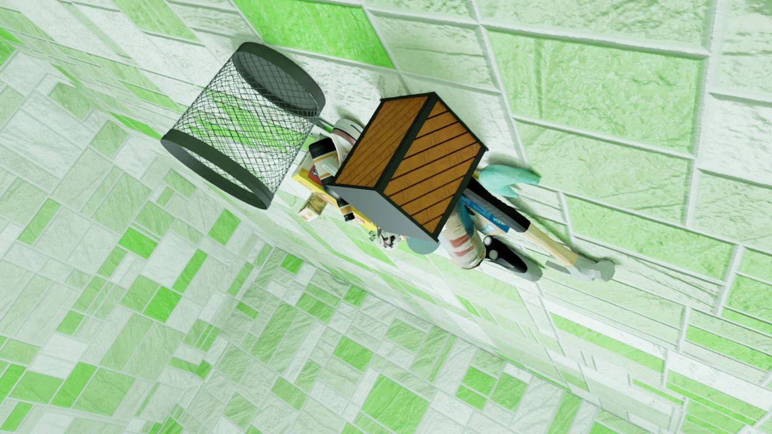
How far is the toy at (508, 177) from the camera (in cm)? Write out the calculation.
Opposite edges: (479, 171), (538, 184)
Actual size across the view ≈ 9.8 cm
Apparent size = sqrt((538 - 479)^2 + (184 - 171)^2) = 60 px
Focal length ≈ 550 px
Depth = focal length * actual size / apparent size = 550 * 9.8 / 60 = 89.8 cm
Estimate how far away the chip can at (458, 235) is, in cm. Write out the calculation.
Opposite edges: (451, 211), (478, 265)
Actual size across the view ≈ 11.7 cm
Apparent size = sqrt((478 - 451)^2 + (265 - 211)^2) = 60 px
Depth = focal length * actual size / apparent size = 550 * 11.7 / 60 = 107.2 cm
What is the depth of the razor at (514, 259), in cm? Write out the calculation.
Opposite edges: (484, 246), (542, 273)
Actual size across the view ≈ 14.2 cm
Apparent size = sqrt((542 - 484)^2 + (273 - 246)^2) = 64 px
Depth = focal length * actual size / apparent size = 550 * 14.2 / 64 = 122.0 cm
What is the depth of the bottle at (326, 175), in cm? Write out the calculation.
Opposite edges: (319, 139), (347, 221)
Actual size across the view ≈ 18.5 cm
Apparent size = sqrt((347 - 319)^2 + (221 - 139)^2) = 87 px
Depth = focal length * actual size / apparent size = 550 * 18.5 / 87 = 117.0 cm
